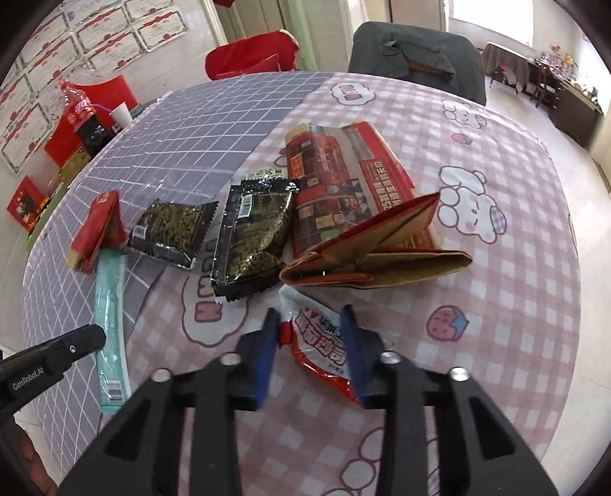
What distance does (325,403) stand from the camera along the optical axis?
0.348 feet

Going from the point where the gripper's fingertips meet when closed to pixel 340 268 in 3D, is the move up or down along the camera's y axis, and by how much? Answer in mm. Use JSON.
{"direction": "up", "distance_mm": 31}

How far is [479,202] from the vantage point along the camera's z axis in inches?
5.84

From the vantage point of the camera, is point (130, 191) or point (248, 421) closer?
point (248, 421)

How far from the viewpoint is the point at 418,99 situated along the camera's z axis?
0.243 m

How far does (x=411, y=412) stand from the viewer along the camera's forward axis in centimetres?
4.9

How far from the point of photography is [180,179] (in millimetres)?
234

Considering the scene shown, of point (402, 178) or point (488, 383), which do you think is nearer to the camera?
point (488, 383)

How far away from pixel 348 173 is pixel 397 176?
3.7cm

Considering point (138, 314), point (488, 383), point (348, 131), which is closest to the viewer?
point (488, 383)

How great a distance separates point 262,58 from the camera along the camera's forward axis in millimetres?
668

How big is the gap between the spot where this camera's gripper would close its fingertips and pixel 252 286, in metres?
0.038

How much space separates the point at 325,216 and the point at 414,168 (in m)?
0.096

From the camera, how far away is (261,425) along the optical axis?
0.104 metres

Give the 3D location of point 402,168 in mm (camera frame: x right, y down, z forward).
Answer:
(73, -67, 161)

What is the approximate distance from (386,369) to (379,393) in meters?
0.010

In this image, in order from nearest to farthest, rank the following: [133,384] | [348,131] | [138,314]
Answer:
[133,384], [138,314], [348,131]

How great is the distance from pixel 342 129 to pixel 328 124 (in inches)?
1.63

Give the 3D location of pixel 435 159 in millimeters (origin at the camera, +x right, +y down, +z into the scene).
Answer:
(116, -88, 178)

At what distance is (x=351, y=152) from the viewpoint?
0.177 metres

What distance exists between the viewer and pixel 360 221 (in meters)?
0.145

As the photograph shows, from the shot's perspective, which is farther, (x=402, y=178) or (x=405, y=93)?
(x=405, y=93)

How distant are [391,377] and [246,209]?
0.137 metres

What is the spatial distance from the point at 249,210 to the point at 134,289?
5.08 inches

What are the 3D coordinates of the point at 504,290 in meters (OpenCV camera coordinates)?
(0.129, 0.023, 0.112)

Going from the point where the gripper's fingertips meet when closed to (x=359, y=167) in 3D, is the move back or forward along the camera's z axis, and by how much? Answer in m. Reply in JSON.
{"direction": "forward", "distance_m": 0.038}

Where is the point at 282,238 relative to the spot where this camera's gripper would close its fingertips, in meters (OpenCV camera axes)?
(-0.016, -0.047, 0.015)
